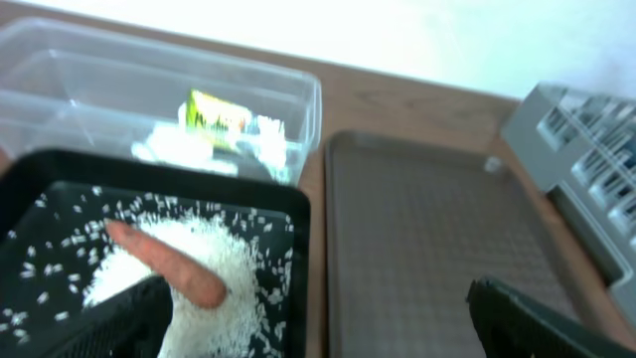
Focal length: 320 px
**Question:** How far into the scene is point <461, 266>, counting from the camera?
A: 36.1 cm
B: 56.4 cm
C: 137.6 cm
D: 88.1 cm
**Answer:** A

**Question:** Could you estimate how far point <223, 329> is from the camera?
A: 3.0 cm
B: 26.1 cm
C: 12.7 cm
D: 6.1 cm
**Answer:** B

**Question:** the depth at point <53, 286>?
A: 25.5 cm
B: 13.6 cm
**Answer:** A

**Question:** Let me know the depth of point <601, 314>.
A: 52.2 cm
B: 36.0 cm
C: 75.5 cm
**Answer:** B

